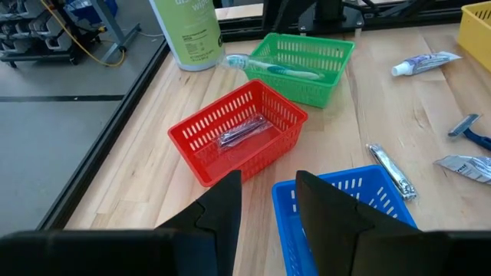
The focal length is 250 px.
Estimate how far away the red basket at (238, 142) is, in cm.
35.1
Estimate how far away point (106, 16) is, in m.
2.338
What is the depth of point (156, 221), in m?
0.309
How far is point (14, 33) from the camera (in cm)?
234.7
